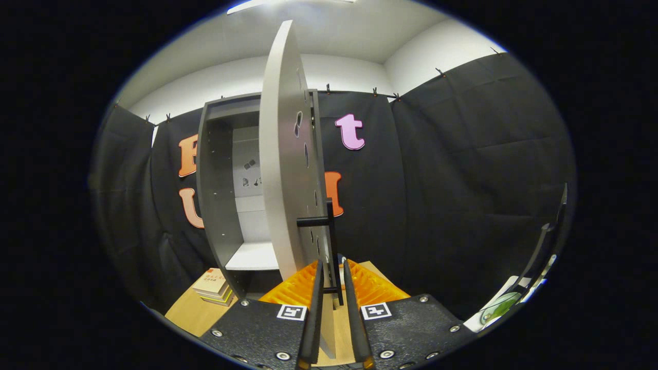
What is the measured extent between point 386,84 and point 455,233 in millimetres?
1425

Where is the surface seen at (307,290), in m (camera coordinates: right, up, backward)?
(-0.018, -0.076, -0.095)

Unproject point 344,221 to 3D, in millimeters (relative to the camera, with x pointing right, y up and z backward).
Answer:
(68, -216, -1043)

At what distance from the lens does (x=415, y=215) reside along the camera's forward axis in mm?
1026

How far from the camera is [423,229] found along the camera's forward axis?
958 mm

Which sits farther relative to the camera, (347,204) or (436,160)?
(347,204)

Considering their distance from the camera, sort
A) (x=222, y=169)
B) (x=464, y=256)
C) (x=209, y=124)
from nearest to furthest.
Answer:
1. (x=209, y=124)
2. (x=222, y=169)
3. (x=464, y=256)

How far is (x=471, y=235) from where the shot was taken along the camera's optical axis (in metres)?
0.63

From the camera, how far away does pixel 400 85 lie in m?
1.02

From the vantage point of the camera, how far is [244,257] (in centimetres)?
48.1

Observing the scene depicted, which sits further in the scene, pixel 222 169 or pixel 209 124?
pixel 222 169

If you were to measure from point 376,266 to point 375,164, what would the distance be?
0.81 metres

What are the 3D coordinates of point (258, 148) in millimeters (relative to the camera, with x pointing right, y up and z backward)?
(-335, 223, -678)

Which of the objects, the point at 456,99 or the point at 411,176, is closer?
the point at 456,99

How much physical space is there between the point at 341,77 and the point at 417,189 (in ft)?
3.78

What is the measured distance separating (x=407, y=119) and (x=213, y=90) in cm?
150.4

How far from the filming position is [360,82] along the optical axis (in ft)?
3.59

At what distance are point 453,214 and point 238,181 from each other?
1096mm

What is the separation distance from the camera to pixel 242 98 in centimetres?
38.9

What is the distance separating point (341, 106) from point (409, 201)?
0.88m

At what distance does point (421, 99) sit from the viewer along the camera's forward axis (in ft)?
2.69

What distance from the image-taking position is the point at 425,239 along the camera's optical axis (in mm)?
940

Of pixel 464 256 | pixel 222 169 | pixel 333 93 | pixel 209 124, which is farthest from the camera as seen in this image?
pixel 333 93
